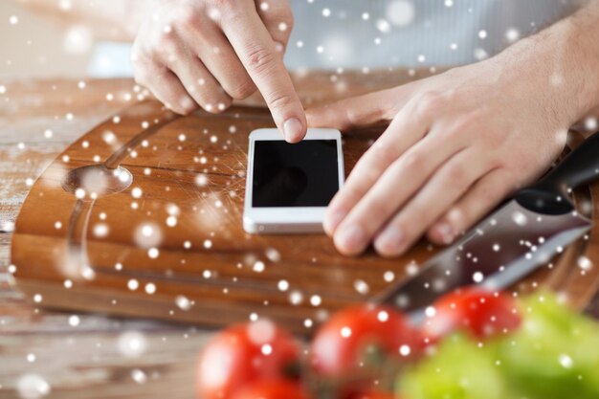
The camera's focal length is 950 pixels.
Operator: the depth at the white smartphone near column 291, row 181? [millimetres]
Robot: about 600 mm
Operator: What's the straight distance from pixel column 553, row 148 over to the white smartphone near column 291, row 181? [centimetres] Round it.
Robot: about 17 cm
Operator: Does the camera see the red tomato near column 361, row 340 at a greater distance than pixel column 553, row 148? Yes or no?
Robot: no
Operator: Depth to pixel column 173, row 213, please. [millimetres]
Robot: about 595 mm
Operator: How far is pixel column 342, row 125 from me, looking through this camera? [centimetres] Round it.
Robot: about 66 cm
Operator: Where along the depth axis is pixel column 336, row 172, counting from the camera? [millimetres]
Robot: about 611 mm
